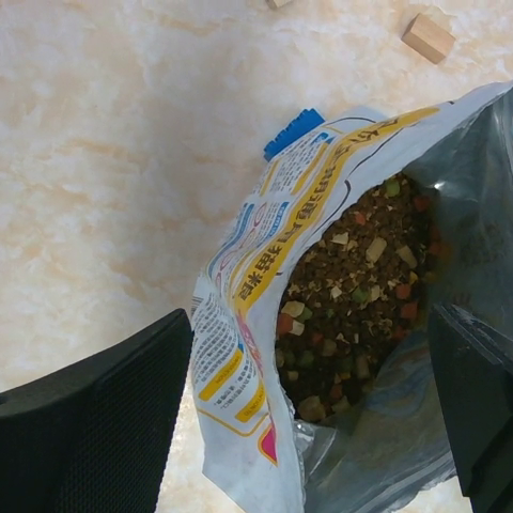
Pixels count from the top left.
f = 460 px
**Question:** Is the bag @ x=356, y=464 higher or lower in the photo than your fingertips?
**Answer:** lower

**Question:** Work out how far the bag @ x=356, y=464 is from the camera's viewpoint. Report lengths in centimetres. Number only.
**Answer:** 23.3

